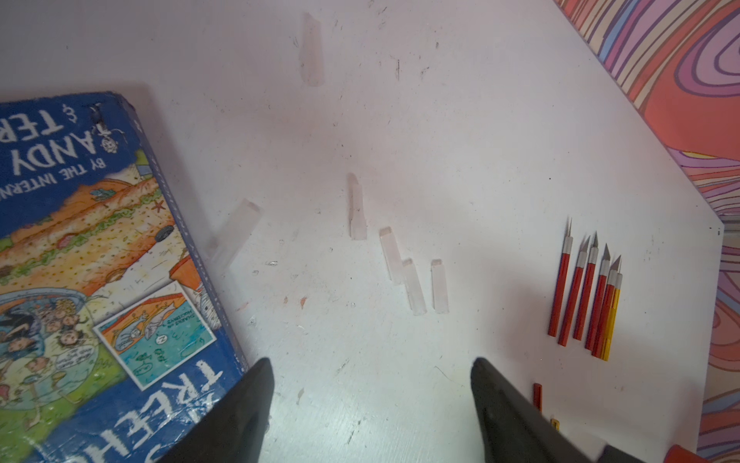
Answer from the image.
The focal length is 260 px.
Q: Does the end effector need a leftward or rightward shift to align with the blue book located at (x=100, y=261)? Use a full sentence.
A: To center on the blue book located at (x=100, y=261), the arm must translate left.
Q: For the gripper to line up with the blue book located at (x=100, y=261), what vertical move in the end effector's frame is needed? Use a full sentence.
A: The vertical component of the blue book located at (x=100, y=261)'s offset from the gripper axis, in the wrist image, is 1.9 cm up.
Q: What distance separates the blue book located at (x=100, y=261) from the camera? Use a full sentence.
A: Along the camera's viewing axis, the blue book located at (x=100, y=261) is 12.4 cm out.
